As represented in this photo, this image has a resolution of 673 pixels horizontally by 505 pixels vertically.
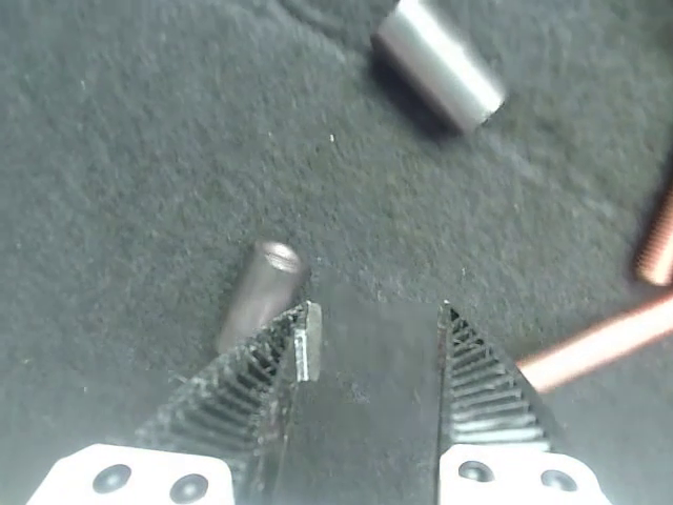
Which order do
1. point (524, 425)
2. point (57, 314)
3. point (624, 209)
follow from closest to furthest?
1. point (524, 425)
2. point (624, 209)
3. point (57, 314)

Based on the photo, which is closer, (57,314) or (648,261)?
(648,261)

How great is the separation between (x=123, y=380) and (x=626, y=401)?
172 millimetres

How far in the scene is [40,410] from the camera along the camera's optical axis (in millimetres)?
183

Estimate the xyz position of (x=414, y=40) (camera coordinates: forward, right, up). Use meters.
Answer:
(0.125, 0.021, 0.053)

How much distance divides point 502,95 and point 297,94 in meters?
0.061

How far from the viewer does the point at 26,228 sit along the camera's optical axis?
0.171 metres

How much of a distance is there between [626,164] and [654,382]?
69 millimetres

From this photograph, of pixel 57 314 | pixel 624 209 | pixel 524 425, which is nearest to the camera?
pixel 524 425

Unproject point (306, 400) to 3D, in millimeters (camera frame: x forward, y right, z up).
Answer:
(167, -9, -54)

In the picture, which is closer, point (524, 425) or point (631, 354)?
point (524, 425)

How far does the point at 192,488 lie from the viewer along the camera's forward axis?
0.075 metres

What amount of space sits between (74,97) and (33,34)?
0.024 metres

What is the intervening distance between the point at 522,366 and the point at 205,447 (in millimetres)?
107

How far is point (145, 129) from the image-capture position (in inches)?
6.26

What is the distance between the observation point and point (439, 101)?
131 mm

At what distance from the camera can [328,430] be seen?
167 millimetres

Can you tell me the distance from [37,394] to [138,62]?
0.128m

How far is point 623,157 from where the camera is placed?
5.64 inches

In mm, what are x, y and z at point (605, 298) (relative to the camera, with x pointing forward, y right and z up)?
(151, 85, -17)

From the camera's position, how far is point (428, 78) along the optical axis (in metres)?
0.128

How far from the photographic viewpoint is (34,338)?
17.8cm

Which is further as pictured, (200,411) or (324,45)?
(324,45)
